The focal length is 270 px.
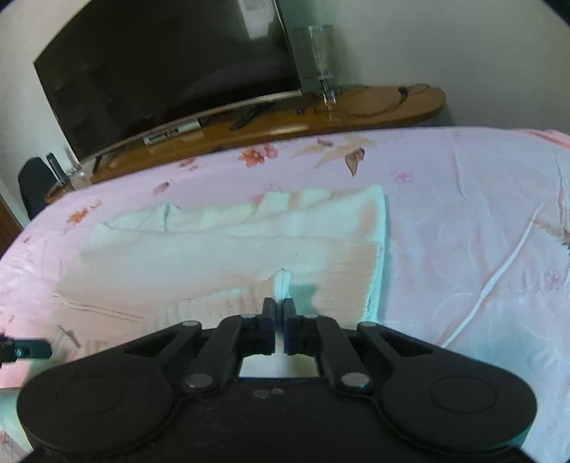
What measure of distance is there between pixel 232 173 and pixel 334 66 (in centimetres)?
69.5

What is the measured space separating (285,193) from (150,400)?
27.7 centimetres

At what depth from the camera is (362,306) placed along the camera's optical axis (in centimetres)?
16.2

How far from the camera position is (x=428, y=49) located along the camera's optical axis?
0.694m

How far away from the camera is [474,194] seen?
0.234 m

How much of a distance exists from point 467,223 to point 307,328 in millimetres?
211

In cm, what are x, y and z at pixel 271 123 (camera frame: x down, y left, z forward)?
(-36.0, 2.3, 74.9)

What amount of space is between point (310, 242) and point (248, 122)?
70.3 centimetres

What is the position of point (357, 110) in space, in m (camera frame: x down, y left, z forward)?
(-0.389, -0.229, 0.692)

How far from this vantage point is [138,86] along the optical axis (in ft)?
2.573

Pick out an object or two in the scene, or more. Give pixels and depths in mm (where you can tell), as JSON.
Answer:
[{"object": "garment", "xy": [231, 256], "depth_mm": 249}, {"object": "bedsheet", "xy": [462, 214], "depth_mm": 220}, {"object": "wooden shelf", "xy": [373, 103], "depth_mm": 719}, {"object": "white cable", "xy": [499, 272]}, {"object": "dark television", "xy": [160, 64], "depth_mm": 718}]

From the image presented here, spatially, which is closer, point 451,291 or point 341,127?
point 451,291

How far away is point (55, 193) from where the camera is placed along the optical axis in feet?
3.759

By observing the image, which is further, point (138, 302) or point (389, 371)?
point (138, 302)

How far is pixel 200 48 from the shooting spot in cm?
66.8

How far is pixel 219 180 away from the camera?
377 mm

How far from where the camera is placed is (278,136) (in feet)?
2.289

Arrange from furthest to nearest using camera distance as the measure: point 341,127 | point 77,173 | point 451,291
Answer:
point 77,173 > point 341,127 > point 451,291
